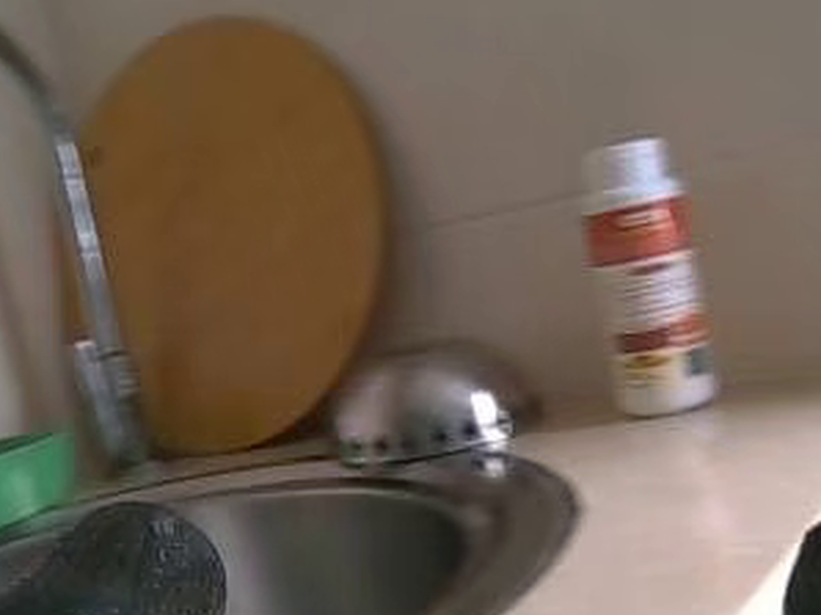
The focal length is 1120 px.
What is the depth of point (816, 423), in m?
0.470
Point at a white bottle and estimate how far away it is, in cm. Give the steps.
Position in the image: (637, 224)
Endpoints: (622, 145), (670, 411)
Size in pixels = sqrt((670 - 622)^2 + (411 - 145)^2) = 270 px
Actual size: about 13.2 cm
Depth = focal length * actual size / size in pixels = 1120 * 13.2 / 270 = 54.8 cm
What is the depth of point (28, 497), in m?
0.642
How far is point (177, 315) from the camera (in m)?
0.764
